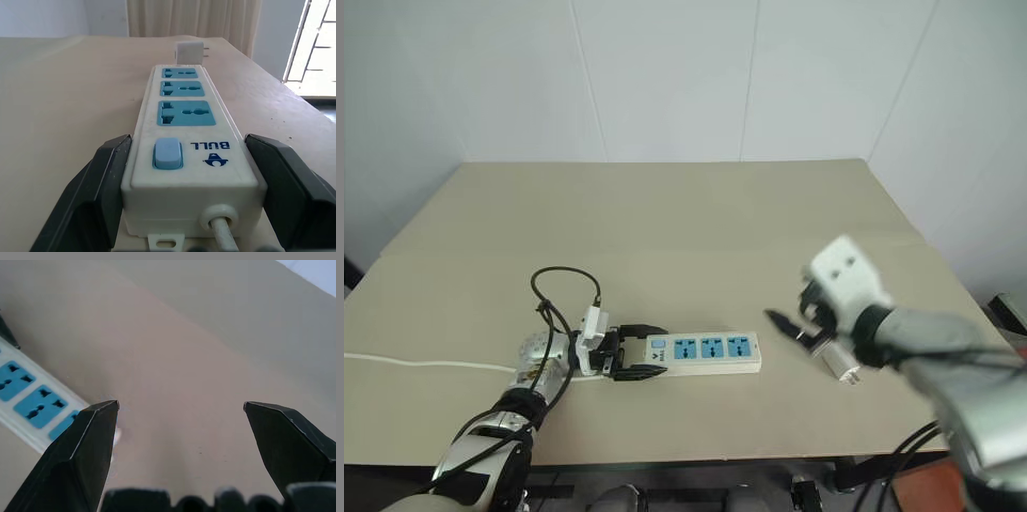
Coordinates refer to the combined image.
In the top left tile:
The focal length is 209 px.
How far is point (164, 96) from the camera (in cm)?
15.0
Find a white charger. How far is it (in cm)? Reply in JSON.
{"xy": [189, 53], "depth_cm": 29.2}
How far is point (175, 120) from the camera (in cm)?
11.8
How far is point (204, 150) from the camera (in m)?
0.09
